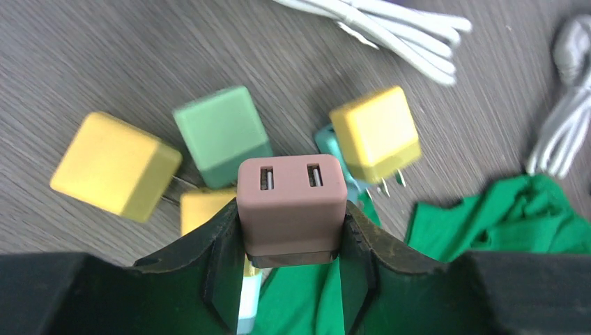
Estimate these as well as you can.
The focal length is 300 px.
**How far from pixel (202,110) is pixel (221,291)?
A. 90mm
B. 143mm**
A

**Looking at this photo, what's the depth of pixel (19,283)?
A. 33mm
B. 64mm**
A

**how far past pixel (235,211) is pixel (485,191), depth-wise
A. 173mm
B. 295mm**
A

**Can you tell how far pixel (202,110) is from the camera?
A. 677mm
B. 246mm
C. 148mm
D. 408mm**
C

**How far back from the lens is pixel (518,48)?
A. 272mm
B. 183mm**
A

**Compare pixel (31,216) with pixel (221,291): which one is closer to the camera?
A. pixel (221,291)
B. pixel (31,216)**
A

